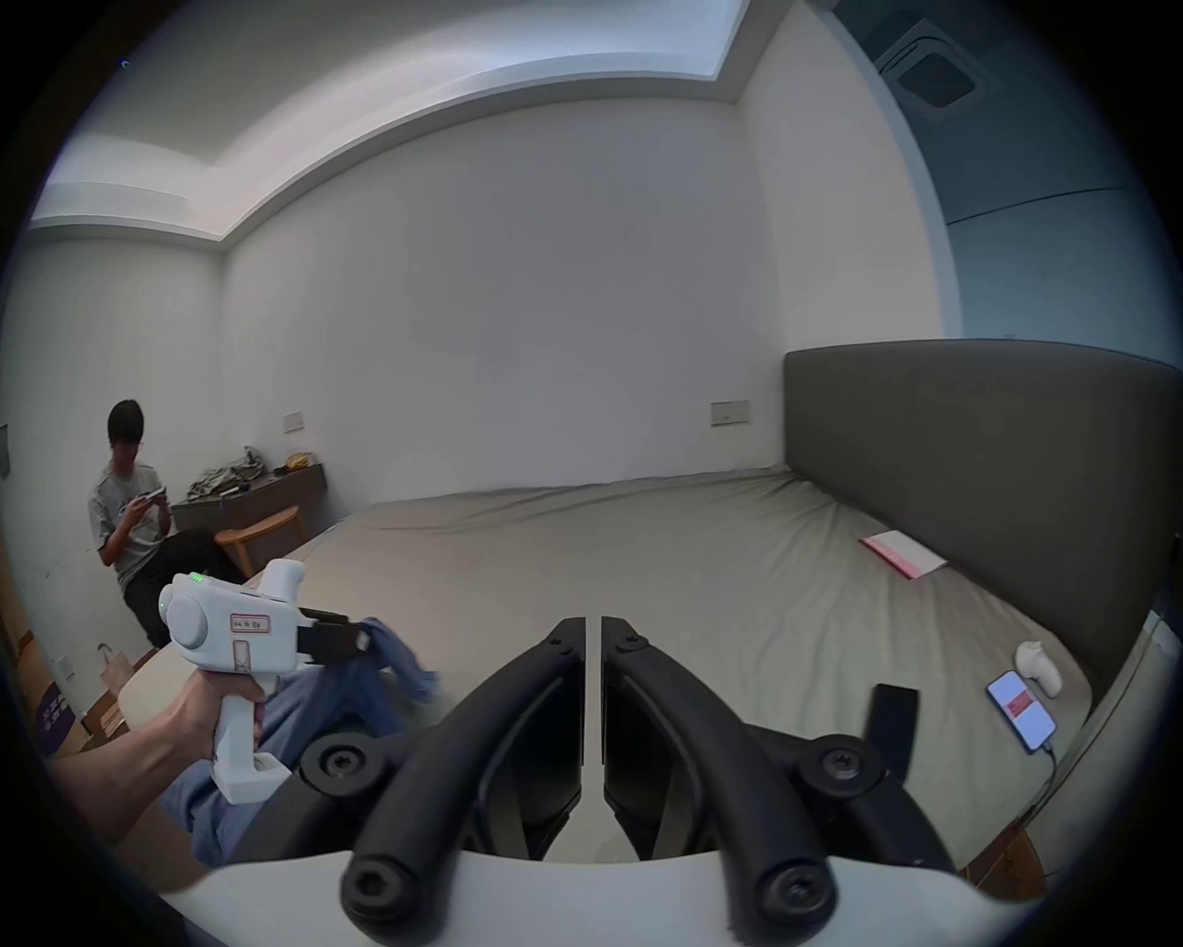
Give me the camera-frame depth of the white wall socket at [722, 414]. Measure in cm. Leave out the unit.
137.1
